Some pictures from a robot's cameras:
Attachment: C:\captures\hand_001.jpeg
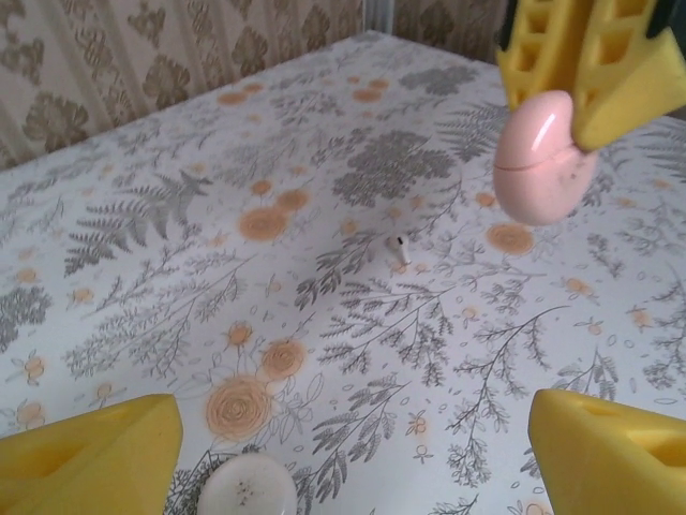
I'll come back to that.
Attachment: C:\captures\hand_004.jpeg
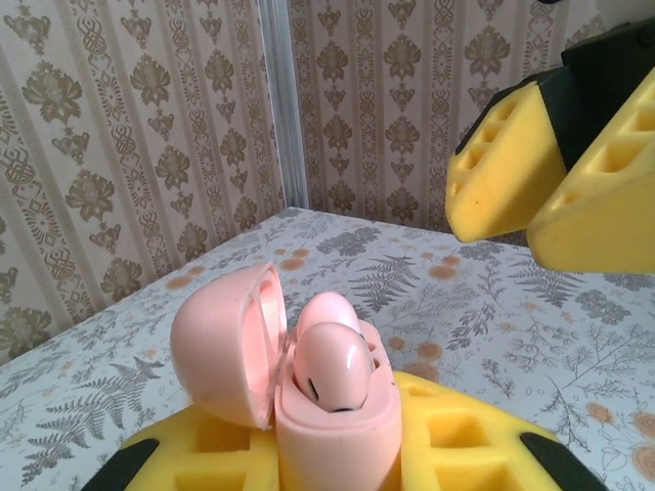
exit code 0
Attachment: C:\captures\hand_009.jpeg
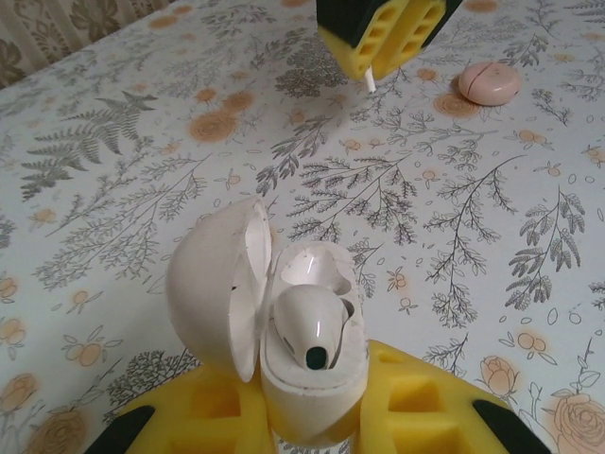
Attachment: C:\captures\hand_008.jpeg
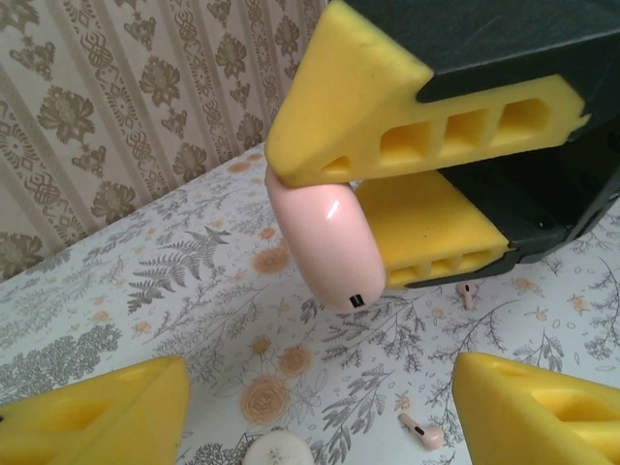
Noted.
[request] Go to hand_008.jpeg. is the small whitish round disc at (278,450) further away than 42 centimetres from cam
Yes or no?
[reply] no
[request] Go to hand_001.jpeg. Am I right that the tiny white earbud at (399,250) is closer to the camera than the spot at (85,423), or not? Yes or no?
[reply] no
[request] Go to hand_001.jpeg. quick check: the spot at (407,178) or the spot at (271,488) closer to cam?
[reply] spot at (271,488)
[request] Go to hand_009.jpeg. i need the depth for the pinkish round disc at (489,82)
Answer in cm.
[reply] 31.2
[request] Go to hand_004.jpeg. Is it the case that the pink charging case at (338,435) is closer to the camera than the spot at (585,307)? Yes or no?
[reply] yes
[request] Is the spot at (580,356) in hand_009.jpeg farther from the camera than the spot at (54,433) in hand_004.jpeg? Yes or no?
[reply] no
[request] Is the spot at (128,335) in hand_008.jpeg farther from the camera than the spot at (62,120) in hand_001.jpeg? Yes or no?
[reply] no
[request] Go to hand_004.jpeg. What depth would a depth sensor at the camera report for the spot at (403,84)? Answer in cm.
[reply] 70.1
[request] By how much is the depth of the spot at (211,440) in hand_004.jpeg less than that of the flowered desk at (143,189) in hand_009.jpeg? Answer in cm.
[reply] 22.2
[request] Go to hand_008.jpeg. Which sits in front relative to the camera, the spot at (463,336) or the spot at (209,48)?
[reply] spot at (463,336)
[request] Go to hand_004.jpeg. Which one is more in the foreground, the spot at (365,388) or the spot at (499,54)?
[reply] spot at (365,388)
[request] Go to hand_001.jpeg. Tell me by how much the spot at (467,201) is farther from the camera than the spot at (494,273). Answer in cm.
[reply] 6.5
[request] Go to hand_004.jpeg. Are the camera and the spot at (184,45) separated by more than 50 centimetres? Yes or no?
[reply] yes
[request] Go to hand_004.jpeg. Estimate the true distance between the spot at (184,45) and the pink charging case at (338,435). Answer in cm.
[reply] 72.0
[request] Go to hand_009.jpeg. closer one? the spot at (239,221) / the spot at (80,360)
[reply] spot at (239,221)
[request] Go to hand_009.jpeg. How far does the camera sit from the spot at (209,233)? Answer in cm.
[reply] 7.1
